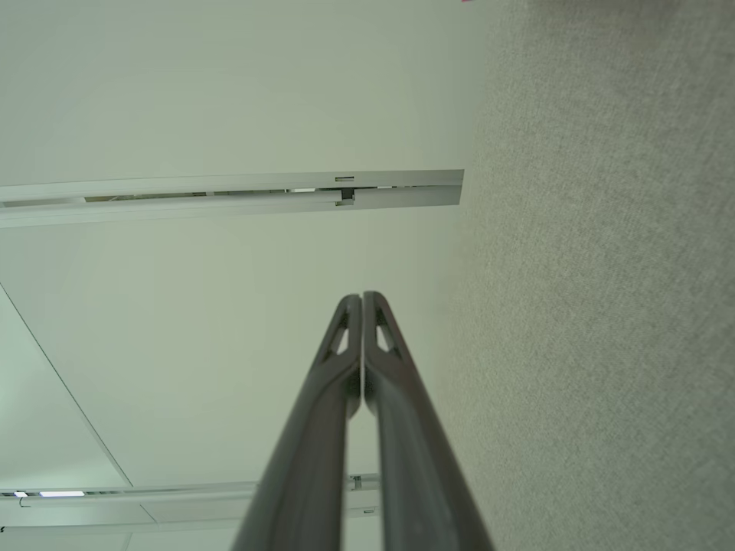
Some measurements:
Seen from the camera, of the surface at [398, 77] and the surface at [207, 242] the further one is the surface at [207, 242].
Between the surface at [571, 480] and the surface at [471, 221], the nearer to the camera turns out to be the surface at [571, 480].
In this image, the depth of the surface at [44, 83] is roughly 23.7 inches.
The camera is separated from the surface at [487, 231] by 12.6 inches.
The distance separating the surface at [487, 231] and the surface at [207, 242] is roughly 24.8 inches.
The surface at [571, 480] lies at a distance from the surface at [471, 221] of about 8.9 inches.
